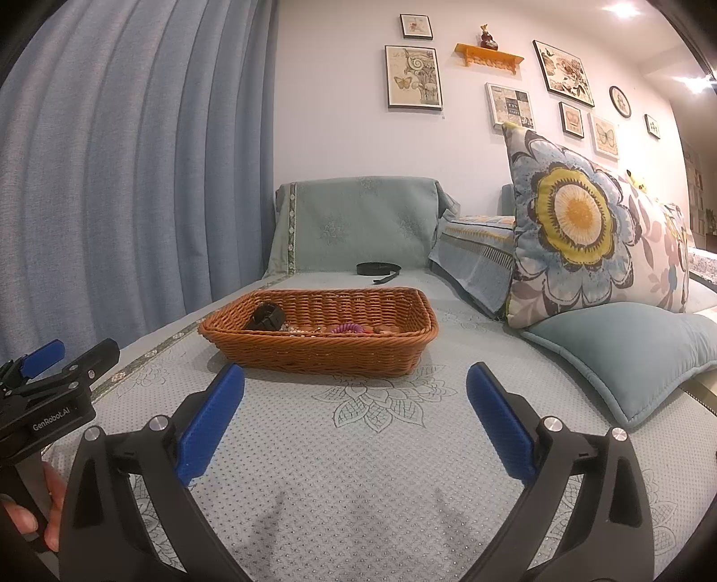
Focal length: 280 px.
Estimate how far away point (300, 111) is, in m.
1.283
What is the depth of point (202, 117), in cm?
67.4
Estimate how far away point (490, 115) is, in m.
1.205
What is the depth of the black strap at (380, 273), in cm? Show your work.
Actual size: about 16.8 cm
Edges: (357, 273), (399, 273)
Size in pixels = 399 - 357 = 42 px
Distance from the camera = focal length * actual size / size in pixels = 280 * 16.8 / 42 = 112.0 cm
